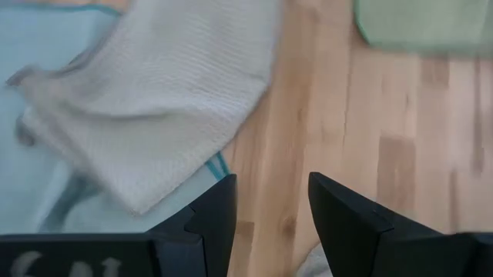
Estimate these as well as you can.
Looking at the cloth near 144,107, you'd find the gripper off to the right in this shot.
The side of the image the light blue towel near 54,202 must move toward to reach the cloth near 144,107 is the right.
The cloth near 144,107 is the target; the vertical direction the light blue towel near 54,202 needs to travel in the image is up.
